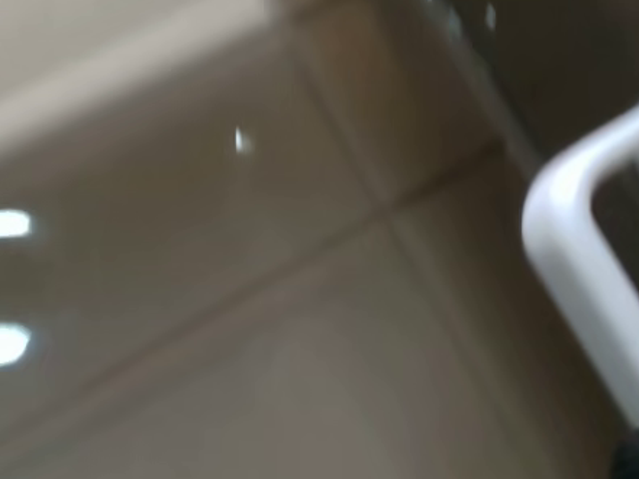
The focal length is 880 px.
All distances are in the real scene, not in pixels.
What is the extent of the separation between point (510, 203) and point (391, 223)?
3.6 cm

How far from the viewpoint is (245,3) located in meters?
0.26

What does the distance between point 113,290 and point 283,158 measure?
0.06m

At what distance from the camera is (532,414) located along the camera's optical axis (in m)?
0.26

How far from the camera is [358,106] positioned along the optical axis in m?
0.27

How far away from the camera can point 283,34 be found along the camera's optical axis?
26.4 centimetres

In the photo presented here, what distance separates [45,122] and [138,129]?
0.086ft

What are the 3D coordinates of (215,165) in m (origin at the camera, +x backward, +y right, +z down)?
(-0.256, -0.030, -0.022)

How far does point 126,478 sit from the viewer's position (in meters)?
0.24

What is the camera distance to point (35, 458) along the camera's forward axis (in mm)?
232

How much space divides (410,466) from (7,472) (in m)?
0.11

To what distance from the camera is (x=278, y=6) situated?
0.868 feet

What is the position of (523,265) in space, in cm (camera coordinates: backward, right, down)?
(-26.5, 6.0, 0.8)

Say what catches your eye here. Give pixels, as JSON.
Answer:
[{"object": "white handle", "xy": [606, 284]}]

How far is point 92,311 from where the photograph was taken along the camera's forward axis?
9.53 inches
